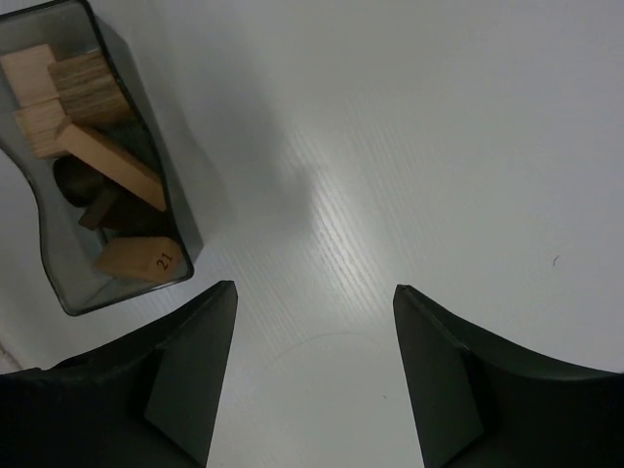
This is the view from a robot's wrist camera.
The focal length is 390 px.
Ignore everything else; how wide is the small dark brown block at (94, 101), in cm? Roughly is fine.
about 3 cm

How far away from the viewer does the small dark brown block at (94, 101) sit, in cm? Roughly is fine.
about 21 cm

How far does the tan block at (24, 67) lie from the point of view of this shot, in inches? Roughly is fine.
about 9 in

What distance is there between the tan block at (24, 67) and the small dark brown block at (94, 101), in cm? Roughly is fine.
about 6 cm

